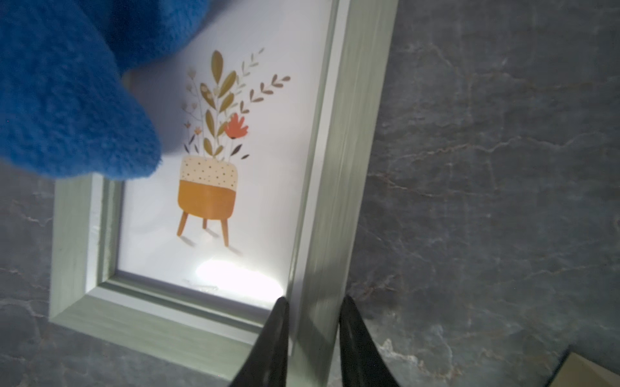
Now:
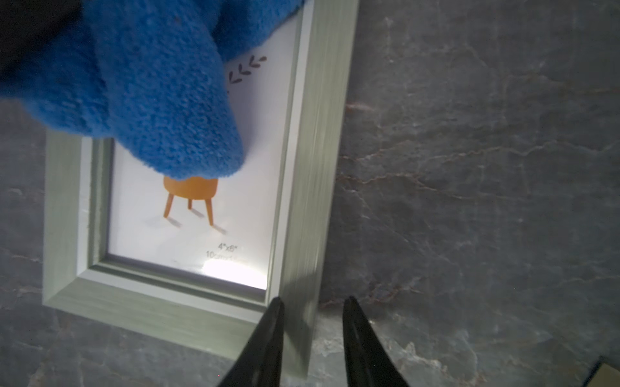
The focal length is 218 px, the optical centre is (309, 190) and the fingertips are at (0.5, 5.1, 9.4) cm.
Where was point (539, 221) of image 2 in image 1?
[507, 215]
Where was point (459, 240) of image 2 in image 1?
[430, 237]
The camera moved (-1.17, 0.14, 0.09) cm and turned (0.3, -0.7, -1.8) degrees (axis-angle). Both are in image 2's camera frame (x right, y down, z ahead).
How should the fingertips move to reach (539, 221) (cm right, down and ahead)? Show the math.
Match in image 1: (507, 215)
Lens distortion: small
Corrected for the turn = (507, 215) rotated by (-0.3, 0.7, 1.8) degrees = (511, 223)
Shift in x = 511 - 539 = -28 px
Pixels from centre = 511 - 309 = 202 px
Depth = (focal length · move right - pixels from centre · move ahead) / shift = (218 · (-1.17) - 202 · 0.09) / (-28) = (-255.06 - 18.18) / (-28) = -273.24 / (-28) = 9.8 cm
Right of the camera = (x - centre x) · depth / focal length = (539 - 309) · 9.8 / 218 = 10.3 cm
Down from the camera = (y - centre y) · depth / focal length = (221 - 190) · 9.8 / 218 = 1.4 cm
Offset = (right, down, depth) - fingertips = (10.3, 1.4, 9.8) - (0.5, 5.1, 9.4) = (9.8, -3.7, 0.4) cm
Between the fingers? no
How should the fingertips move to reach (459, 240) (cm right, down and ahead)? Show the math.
Match in image 1: (430, 237)
Lens distortion: small
Corrected for the turn = (430, 237) rotated by (-0.3, 0.7, 1.8) degrees = (432, 242)
Shift in x = 432 - 459 = -27 px
Pixels from centre = 432 - 309 = 123 px
Depth = (focal length · move right - pixels from centre · move ahead) / shift = (218 · (-1.17) - 123 · 0.09) / (-27) = (-255.06 - 11.07) / (-27) = -266.13 / (-27) = 9.9 cm
Right of the camera ≈ 6.8 cm
Down from the camera ≈ 2.1 cm
Offset = (right, down, depth) - fingertips = (6.8, 2.1, 9.9) - (0.5, 5.1, 9.4) = (6.3, -3.0, 0.5) cm
Between the fingers? no
